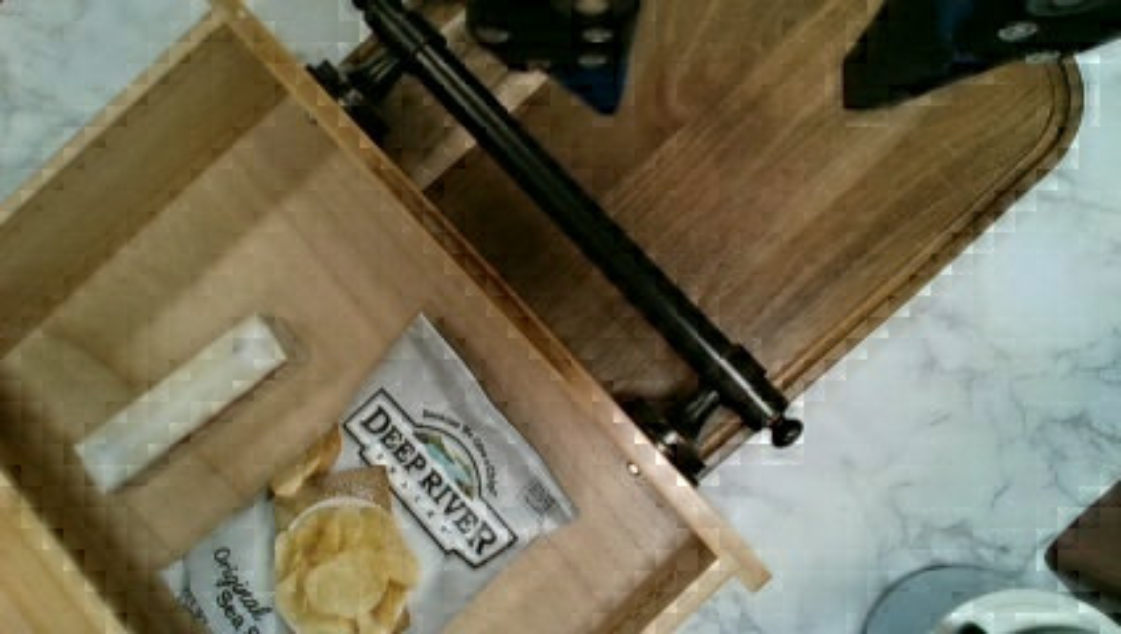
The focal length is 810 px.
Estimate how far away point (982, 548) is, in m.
0.43
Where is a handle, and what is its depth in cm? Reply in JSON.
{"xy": [596, 239], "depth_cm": 38.2}
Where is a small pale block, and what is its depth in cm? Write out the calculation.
Location: (186, 410)
Endpoints: (88, 472), (273, 336)
Apparent span = √((273 − 88)² + (472 − 336)²) = 230 px
True span ≈ 11.1 cm
Depth = focal length × true span ÷ apparent span = 810 × 11.1 ÷ 230 = 39.1 cm
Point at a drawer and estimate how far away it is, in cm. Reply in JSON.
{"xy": [265, 265], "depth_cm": 45.3}
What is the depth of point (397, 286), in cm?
44.5
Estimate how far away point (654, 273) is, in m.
0.38
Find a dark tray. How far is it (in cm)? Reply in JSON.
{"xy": [794, 199], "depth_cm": 44.7}
